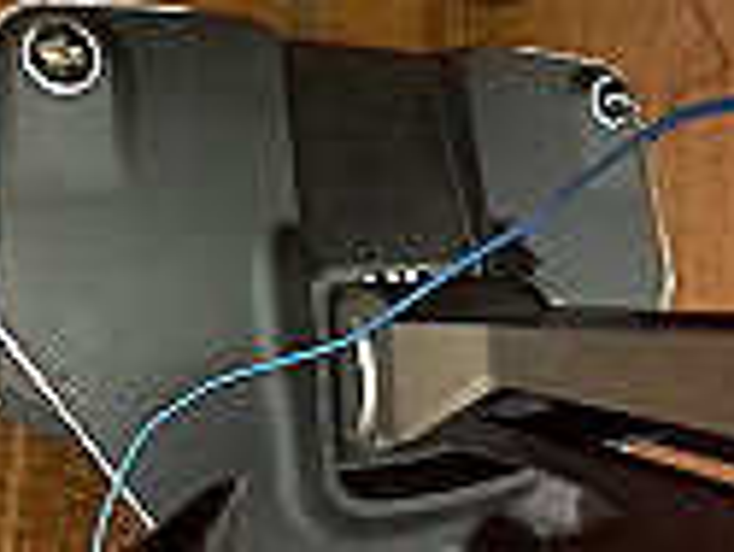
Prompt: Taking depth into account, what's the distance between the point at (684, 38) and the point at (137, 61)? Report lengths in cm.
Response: Around 108.8cm, point to point.

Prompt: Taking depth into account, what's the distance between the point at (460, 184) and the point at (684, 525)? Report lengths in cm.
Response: Around 39.1cm, point to point.

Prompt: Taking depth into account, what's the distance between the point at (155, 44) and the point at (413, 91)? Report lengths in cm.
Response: Around 25.7cm, point to point.

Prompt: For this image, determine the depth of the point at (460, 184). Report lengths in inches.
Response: I'd say 21.1in.

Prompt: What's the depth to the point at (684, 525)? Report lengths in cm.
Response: 18.6cm.

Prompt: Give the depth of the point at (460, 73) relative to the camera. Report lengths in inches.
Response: It's about 21.1in away.

